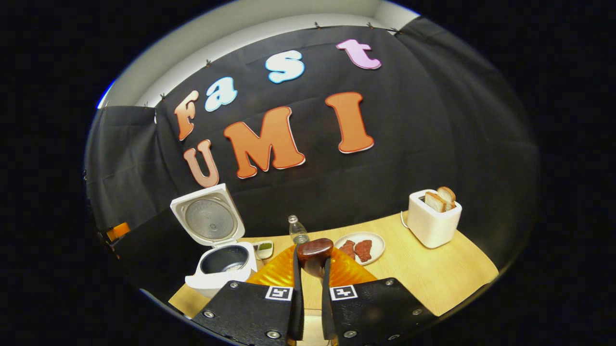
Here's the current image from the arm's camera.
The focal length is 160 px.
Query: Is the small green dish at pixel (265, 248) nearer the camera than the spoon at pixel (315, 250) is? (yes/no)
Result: No
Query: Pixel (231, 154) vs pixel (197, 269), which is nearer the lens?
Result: Looks like pixel (197, 269).
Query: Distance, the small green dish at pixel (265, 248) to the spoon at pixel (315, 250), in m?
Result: It's about 0.660 m.
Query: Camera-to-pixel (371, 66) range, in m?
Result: It's 0.509 m away.
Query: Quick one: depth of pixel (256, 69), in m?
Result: It's roughly 0.582 m from the lens.
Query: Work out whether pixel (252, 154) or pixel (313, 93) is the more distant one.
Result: pixel (252, 154)
